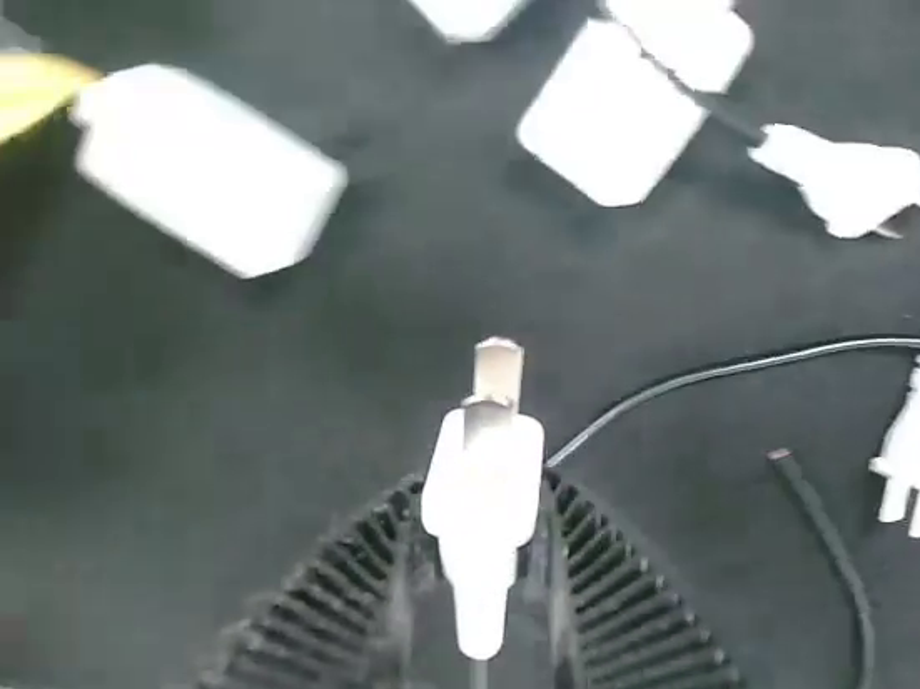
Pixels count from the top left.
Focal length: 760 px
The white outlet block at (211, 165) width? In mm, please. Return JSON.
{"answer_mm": 39}
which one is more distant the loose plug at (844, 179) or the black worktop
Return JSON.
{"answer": "black worktop"}
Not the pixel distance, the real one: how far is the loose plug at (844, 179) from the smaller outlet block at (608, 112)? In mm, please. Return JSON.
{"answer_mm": 62}
